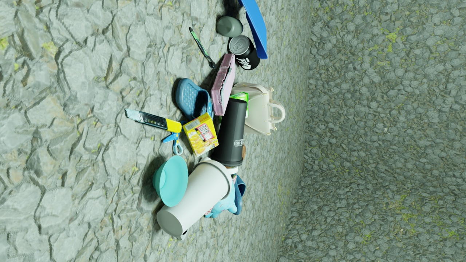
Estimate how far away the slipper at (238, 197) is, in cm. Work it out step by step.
Opposite edges: (239, 175), (237, 215)
Actual size parallel to the image plane ≈ 14.8 cm
Size in pixels = √((239 − 237)² + (215 − 175)²) = 40 px
Focal length ≈ 330 px
Depth = focal length × actual size / size in pixels = 330 × 14.8 / 40 = 122.1 cm
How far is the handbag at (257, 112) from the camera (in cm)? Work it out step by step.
Opposite edges: (235, 84), (269, 134)
Actual size parallel to the image plane ≈ 22.0 cm
Size in pixels = √((269 − 235)² + (134 − 84)²) = 60 px
Depth = focal length × actual size / size in pixels = 330 × 22.0 / 60 = 121.0 cm
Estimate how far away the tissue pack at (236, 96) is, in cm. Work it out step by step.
Opposite edges: (247, 93), (219, 122)
Actual size parallel to the image plane ≈ 13.9 cm
Size in pixels = √((247 − 219)² + (122 − 93)²) = 40 px
Depth = focal length × actual size / size in pixels = 330 × 13.9 / 40 = 114.7 cm
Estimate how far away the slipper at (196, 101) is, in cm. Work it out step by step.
Opposite edges: (190, 79), (190, 120)
Actual size parallel to the image plane ≈ 11.1 cm
Size in pixels = 120 − 79 = 41 px
Depth = focal length × actual size / size in pixels = 330 × 11.1 / 41 = 89.3 cm
